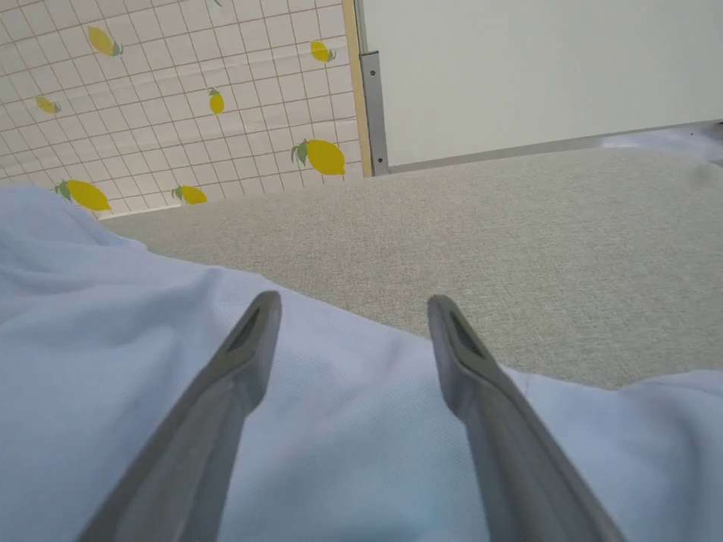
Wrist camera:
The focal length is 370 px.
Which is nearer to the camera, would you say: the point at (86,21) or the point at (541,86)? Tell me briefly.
The point at (86,21) is nearer the lens.
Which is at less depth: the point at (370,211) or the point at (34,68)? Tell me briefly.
Pretty sure it's the point at (370,211).
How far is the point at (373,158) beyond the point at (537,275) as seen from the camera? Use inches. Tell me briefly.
Around 29.7 inches, I think.
